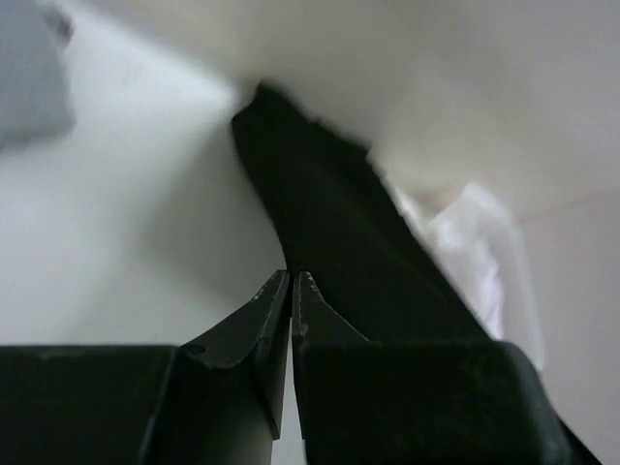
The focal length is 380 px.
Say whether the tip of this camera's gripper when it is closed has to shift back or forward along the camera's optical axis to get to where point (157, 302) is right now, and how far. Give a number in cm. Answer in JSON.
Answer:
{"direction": "forward", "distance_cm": 24.2}

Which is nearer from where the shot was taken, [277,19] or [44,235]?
[44,235]

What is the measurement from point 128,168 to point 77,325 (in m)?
0.17

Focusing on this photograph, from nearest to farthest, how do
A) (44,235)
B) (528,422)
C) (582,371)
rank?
(528,422)
(44,235)
(582,371)

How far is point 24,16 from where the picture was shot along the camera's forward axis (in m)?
0.33

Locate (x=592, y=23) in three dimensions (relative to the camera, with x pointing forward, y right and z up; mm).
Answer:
(452, 349, 258)

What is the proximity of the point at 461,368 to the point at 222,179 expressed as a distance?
1.583 feet

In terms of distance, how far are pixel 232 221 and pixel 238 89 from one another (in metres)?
0.21

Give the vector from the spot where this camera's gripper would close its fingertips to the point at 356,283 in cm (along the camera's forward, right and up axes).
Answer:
(16.8, 5.0, -2.2)

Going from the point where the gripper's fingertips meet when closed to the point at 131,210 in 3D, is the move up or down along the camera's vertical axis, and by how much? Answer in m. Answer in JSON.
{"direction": "up", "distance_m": 0.046}

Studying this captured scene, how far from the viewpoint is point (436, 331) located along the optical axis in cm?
35.9

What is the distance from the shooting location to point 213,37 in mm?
510

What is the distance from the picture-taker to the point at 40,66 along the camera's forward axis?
13.24 inches

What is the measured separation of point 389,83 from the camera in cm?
55.9

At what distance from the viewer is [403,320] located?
13.20 inches

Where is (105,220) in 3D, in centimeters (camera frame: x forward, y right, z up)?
(38.1, -20.1, 1.8)

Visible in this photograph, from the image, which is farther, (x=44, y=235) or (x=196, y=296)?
(x=196, y=296)

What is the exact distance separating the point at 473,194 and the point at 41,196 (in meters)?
0.74

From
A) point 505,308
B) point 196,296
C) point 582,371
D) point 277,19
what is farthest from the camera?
point 505,308

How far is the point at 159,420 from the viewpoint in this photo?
0.03 meters

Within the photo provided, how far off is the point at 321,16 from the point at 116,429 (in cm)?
53.1

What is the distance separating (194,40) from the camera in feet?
1.69

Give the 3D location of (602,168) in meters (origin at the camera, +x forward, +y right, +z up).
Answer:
(0.700, 0.561, 0.131)

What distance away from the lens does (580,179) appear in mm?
738

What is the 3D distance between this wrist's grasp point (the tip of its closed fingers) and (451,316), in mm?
278

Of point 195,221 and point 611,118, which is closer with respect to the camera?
point 195,221

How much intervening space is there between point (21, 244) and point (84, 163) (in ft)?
0.33
